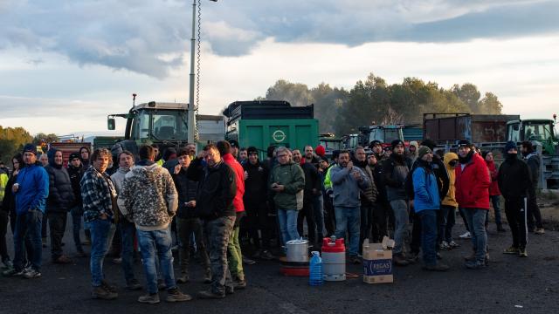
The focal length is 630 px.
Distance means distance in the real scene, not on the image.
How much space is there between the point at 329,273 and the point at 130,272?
2.87m

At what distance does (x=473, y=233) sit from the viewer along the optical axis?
1013 centimetres

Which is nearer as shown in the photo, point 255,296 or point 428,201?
point 255,296

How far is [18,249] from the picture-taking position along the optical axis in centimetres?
988

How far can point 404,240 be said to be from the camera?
36.3 feet

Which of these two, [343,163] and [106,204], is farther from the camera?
[343,163]

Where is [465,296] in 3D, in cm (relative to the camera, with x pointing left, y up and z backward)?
(-240, -182, -814)

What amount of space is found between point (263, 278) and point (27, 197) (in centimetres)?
385

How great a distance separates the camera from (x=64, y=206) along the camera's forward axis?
36.9 ft

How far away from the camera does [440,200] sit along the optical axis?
10156 millimetres

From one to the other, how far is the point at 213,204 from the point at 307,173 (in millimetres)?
4053

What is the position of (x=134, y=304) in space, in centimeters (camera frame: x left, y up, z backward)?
(182, -187, -793)

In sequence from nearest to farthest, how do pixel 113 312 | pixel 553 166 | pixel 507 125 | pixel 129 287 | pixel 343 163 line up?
pixel 113 312
pixel 129 287
pixel 343 163
pixel 553 166
pixel 507 125

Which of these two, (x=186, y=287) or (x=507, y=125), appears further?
(x=507, y=125)

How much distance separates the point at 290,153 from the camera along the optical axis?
1099 cm

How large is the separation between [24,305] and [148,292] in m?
1.60

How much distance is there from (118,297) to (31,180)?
2688 mm

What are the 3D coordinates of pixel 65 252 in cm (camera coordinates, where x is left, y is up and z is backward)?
(425, -190, -1251)

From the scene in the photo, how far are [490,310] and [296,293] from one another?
2.49 m

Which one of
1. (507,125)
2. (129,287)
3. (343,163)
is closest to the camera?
(129,287)

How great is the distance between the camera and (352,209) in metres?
10.8

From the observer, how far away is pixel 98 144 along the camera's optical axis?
3541 cm

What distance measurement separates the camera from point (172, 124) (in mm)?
19797
